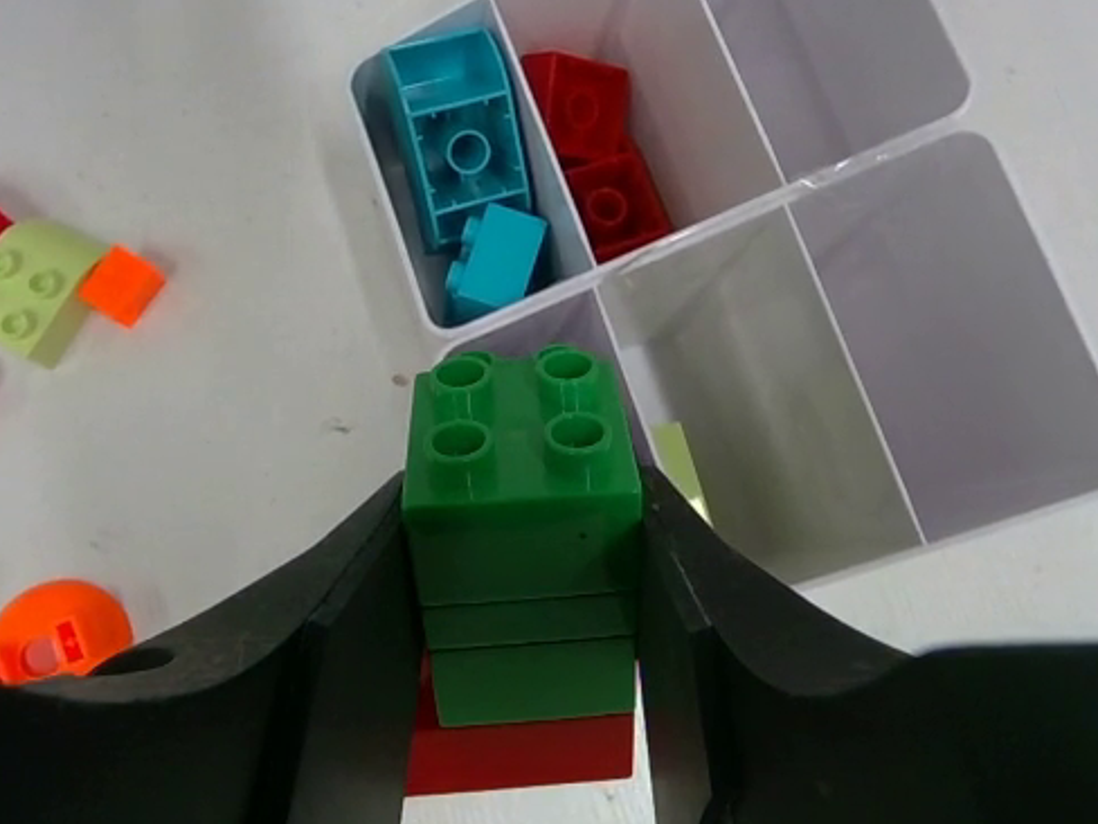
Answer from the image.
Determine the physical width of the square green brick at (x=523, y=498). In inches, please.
It measures about 1.2 inches.

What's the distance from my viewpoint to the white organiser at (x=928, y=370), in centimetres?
Somewhere near 26.7 centimetres.

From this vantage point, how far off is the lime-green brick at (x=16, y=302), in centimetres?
29.7 centimetres from the camera.

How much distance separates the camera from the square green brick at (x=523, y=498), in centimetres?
I'd say 11.6 centimetres.

